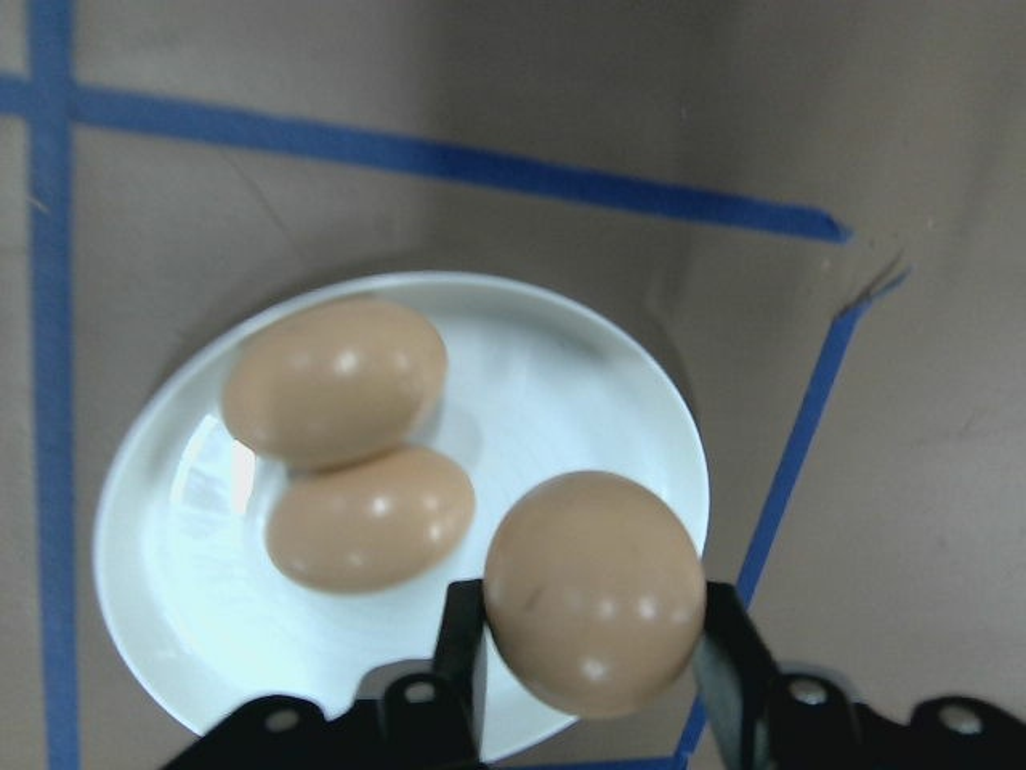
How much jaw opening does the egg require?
About 38 millimeters.
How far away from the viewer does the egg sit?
About 116 millimeters.
